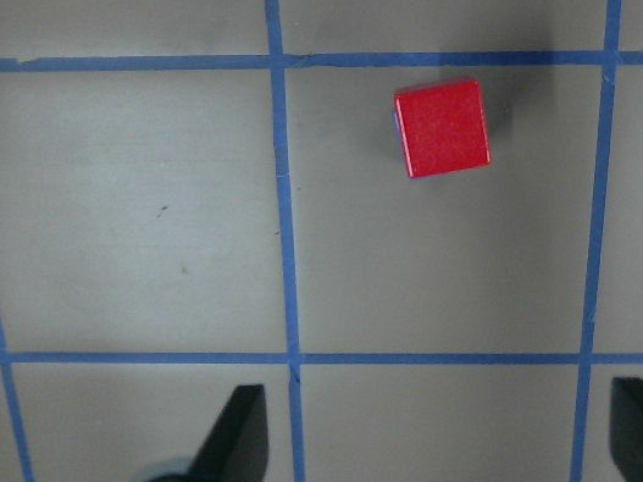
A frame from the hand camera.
Prompt: fingertips to the red block at pixel (441, 115) under 580mm?
Response: yes

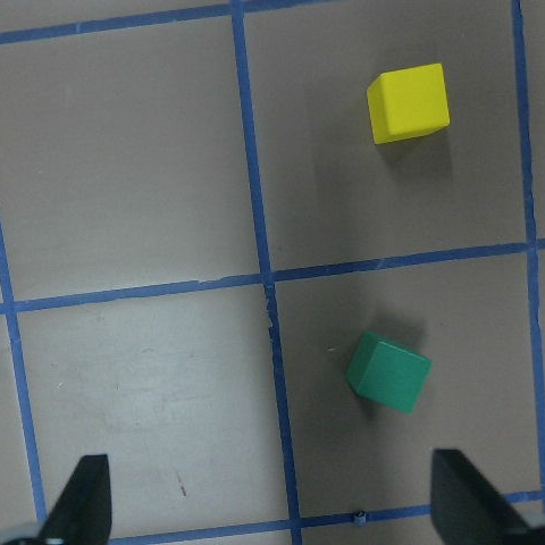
Prompt: fingertips to the green cube at pixel (387, 374) under 100mm?
Response: no

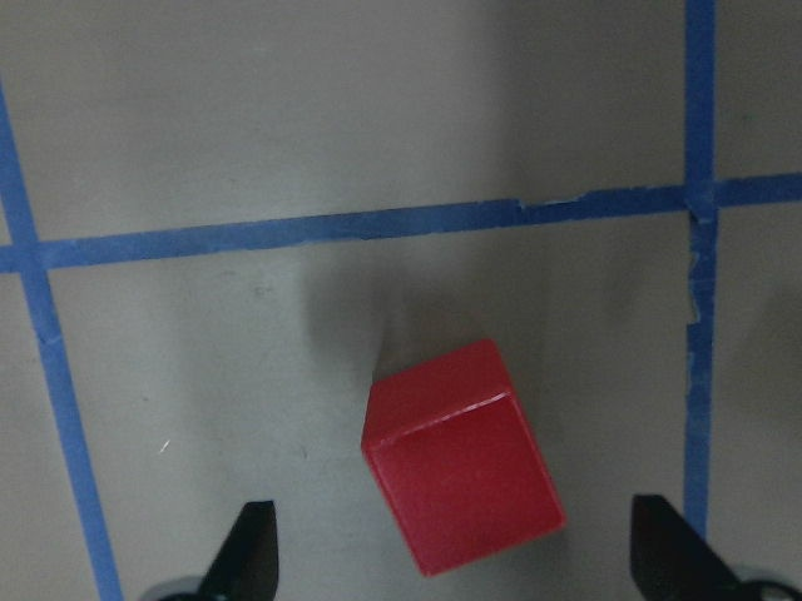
Prompt: fingertips to the red block at pixel (449, 450) under 40mm?
Response: yes

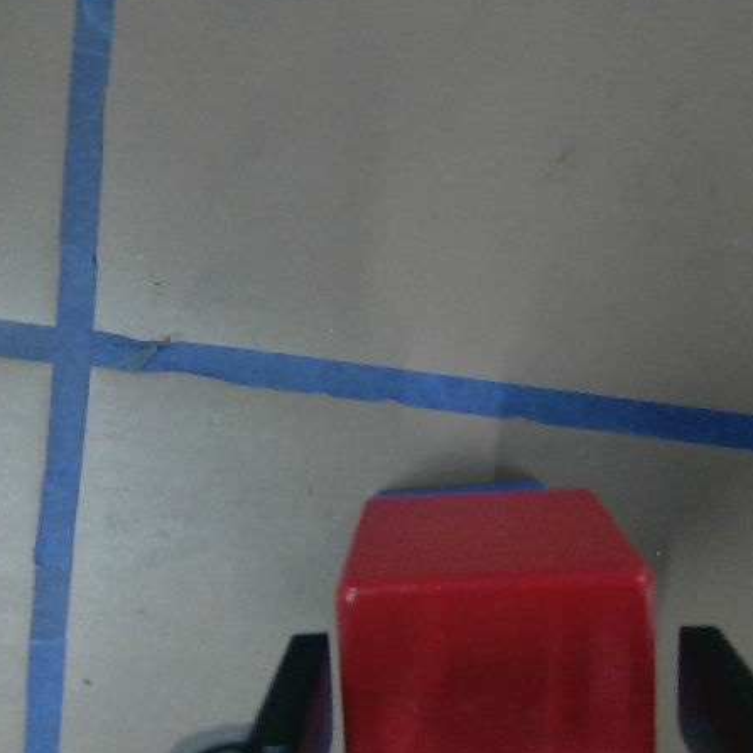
Prompt: fingertips to the red block at pixel (498, 635) under 60mm?
Response: yes

